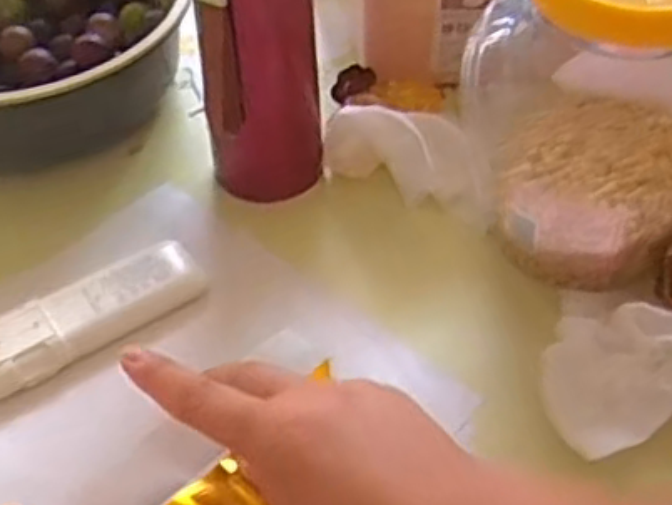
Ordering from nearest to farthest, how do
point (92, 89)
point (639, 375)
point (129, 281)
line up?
point (639, 375) < point (129, 281) < point (92, 89)

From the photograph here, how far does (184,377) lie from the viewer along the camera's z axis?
0.404 meters

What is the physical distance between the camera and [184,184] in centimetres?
59.7

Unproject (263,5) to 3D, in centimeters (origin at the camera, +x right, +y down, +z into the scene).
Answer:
(-3.9, -13.1, 49.8)

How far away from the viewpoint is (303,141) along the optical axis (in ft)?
1.912

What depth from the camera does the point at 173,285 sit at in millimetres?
534

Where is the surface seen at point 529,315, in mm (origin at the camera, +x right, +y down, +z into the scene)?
(104, 34, 511)

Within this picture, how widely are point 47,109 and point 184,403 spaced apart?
288 millimetres

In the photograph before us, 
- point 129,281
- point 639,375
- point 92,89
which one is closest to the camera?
point 639,375

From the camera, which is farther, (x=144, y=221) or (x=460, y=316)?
(x=144, y=221)

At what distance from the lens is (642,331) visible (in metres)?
0.482

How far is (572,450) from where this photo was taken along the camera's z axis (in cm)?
45.3

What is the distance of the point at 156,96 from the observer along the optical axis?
24.74 inches

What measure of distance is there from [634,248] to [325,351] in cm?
17.4

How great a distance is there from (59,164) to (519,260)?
30.1 centimetres

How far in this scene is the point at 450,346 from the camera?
20.10 inches

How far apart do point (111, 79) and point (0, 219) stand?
10.9cm

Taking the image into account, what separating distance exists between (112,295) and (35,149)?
0.148 m

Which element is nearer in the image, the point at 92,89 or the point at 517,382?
the point at 517,382

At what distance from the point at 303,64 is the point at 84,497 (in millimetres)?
257

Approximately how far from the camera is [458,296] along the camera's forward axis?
530 millimetres

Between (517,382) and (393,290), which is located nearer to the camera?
(517,382)

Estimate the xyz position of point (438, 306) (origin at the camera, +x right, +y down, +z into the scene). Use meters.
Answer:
(0.057, 0.030, 0.529)
